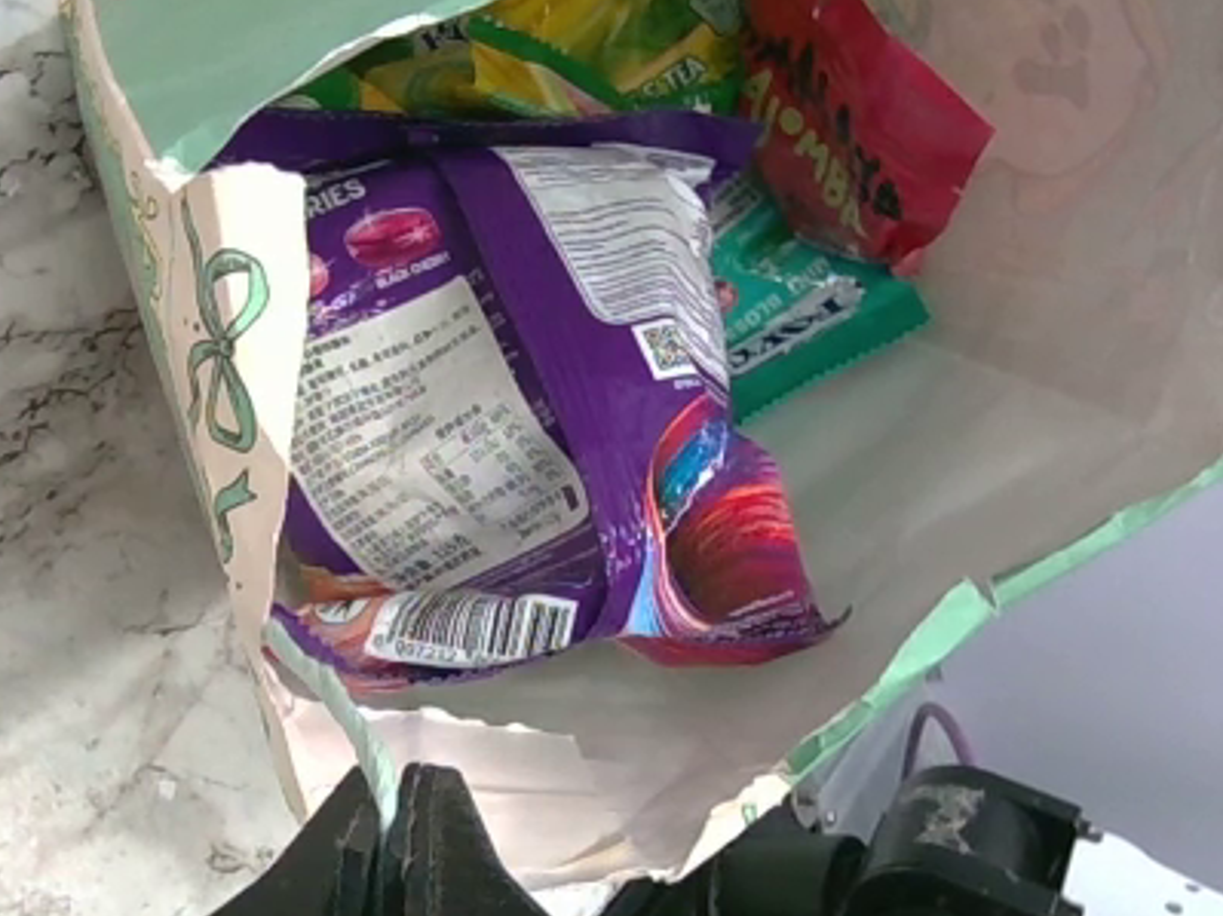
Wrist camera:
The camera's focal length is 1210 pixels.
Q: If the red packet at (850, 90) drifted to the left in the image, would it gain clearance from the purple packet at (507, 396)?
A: no
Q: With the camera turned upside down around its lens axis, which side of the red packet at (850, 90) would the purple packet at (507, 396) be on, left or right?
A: right
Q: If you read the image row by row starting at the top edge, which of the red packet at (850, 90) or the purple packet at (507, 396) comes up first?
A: the red packet
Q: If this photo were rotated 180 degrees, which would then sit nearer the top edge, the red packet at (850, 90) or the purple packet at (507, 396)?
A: the purple packet
